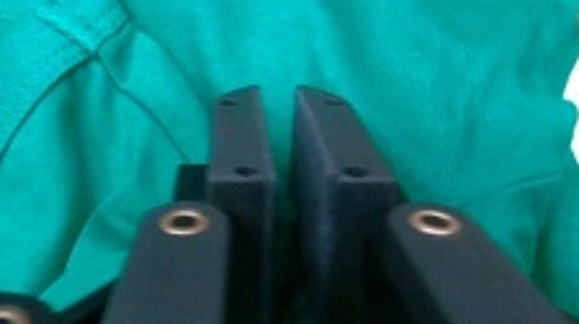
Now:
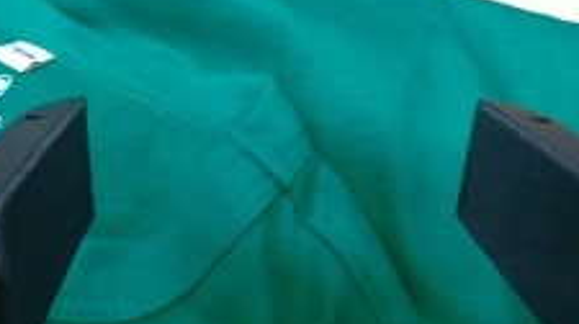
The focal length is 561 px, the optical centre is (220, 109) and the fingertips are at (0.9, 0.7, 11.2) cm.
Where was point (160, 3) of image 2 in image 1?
out of view
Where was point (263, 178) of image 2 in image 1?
[68, 46]
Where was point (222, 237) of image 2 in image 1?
[24, 105]
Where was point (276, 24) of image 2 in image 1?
out of view
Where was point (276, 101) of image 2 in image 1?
out of view
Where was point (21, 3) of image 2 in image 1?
out of view
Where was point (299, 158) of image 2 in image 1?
[109, 26]
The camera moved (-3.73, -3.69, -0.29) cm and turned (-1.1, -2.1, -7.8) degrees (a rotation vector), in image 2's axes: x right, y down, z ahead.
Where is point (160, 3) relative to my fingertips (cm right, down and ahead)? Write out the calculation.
Match in image 1: out of view, so can't triangulate
Estimated depth ≈ 16.5 cm
Right of the camera = (x - centre x) × depth / focal length = (160 - 220) × 16.5 / 561 = -1.8 cm
Down from the camera = (y - centre y) × depth / focal length = (3 - 109) × 16.5 / 561 = -3.1 cm
Offset = (right, down, depth) - fingertips = (-1.8, -3.1, 16.5) - (0.9, 0.7, 11.2) = (-2.7, -3.8, 5.3) cm
Between the fingers? no
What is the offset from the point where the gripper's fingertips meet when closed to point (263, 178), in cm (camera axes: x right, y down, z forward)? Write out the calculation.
Match in image 1: (68, 46)
Lens distortion: small
Without the rotation = (68, 46) rotated by (1.1, 2.1, 7.8) degrees = (100, 17)
Parallax in x = 100 - 263 = -163 px
Pixels from centre = 100 - 220 = -120 px
Depth = (focal length × move right - pixels from centre × move ahead) / parallax = (561 × (-3.73) - (-120) × (-0.29)) / (-163) = (-2092.53 - 34.8) / (-163) = -2127.33 / (-163) = 13.1 cm
Right of the camera = (x - centre x) × depth / focal length = (263 - 220) × 13.1 / 561 = 1.0 cm
Down from the camera = (y - centre y) × depth / focal length = (178 - 109) × 13.1 / 561 = 1.6 cm
Offset = (right, down, depth) - fingertips = (1.0, 1.6, 13.1) - (0.9, 0.7, 11.2) = (0.1, 0.9, 1.9) cm
Between the fingers? maybe
